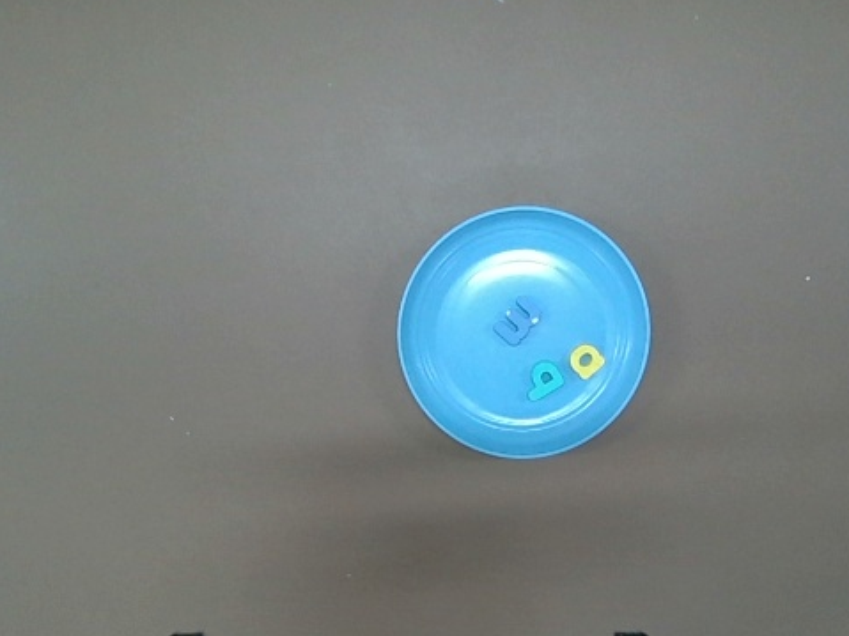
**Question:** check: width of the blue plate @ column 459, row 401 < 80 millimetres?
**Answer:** no

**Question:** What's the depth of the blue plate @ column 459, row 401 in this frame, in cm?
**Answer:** Relative to the camera, the blue plate @ column 459, row 401 sits at a depth of 56.1 centimetres.

